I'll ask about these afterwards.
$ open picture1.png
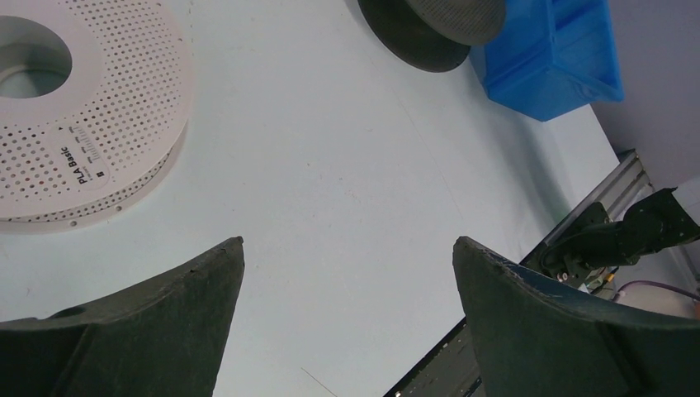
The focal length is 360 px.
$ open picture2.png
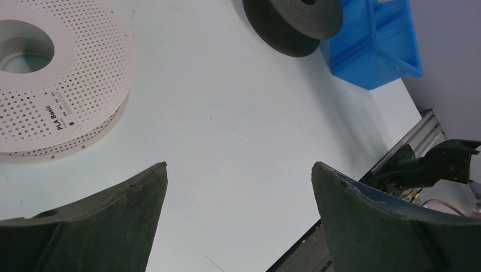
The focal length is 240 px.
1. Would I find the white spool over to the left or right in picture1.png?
Left.
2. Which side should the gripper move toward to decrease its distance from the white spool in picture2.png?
Left.
